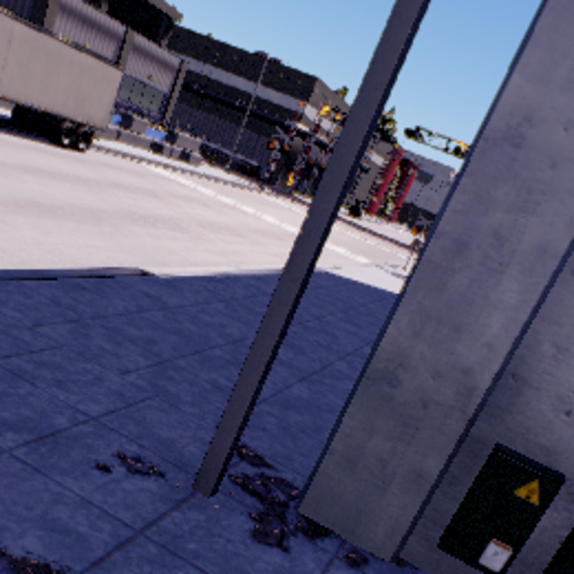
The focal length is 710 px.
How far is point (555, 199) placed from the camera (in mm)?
5544

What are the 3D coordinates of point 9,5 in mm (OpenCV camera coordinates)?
(-15421, -14999, 41285)

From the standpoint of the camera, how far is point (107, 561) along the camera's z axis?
4271 mm

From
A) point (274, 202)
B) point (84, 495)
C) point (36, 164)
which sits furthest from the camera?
point (274, 202)

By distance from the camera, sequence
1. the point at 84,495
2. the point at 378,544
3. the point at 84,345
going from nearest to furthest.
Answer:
the point at 84,495, the point at 378,544, the point at 84,345

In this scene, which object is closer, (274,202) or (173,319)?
(173,319)

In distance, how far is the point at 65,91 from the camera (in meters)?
30.3

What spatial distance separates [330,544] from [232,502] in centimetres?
91

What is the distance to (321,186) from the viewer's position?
539 centimetres

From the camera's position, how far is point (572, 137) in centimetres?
551

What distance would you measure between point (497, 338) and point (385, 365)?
87 cm

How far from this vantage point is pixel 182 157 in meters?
54.9

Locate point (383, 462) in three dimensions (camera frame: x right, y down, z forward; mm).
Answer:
(801, 1503, 5919)

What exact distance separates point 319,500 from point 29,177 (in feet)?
55.5

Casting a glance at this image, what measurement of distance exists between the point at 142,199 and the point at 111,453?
68.6 feet

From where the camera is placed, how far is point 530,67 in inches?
220

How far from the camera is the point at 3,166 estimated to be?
20.4 meters

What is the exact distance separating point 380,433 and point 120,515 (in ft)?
7.52

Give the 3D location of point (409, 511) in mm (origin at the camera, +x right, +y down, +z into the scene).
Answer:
(1029, 1908, 5858)

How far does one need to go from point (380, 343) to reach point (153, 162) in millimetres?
39800

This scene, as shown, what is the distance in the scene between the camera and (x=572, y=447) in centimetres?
570

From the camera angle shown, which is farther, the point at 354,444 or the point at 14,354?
the point at 14,354

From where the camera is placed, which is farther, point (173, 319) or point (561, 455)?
point (173, 319)
